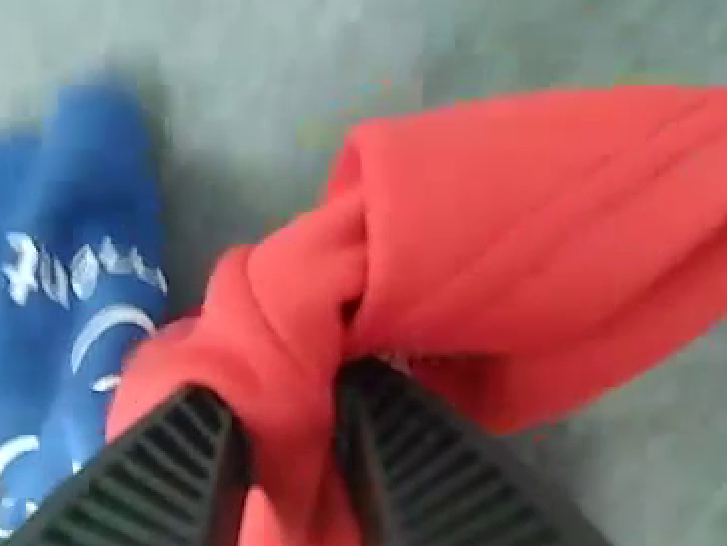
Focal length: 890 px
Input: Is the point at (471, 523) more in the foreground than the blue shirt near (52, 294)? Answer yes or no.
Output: Yes.
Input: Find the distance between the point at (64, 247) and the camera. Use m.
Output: 0.315 metres.
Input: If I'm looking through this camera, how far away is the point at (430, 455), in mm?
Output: 108 millimetres.
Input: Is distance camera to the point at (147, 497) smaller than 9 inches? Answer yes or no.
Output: Yes.
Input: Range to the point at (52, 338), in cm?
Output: 31.4 centimetres.
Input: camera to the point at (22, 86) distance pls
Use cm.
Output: 35.0 centimetres.
